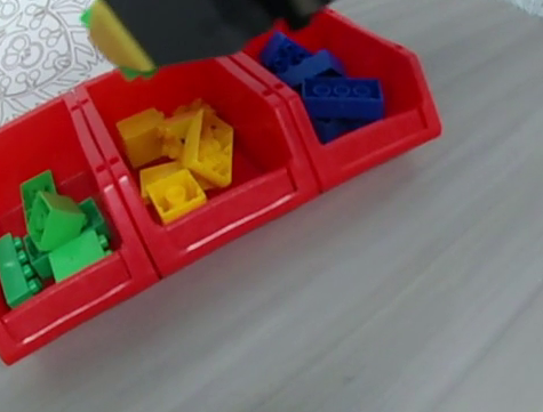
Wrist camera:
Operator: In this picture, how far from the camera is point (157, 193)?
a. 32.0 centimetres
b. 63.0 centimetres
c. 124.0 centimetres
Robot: a.
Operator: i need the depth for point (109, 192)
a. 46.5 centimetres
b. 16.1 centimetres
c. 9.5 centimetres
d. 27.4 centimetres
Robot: d.
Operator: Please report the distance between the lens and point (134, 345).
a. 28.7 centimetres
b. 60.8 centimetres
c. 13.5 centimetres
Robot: a.
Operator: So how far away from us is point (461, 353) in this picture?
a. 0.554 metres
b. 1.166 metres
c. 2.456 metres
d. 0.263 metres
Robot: d.
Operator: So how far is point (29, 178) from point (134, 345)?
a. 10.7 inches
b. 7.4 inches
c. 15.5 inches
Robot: b.
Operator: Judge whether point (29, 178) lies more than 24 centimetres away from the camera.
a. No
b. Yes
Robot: b.
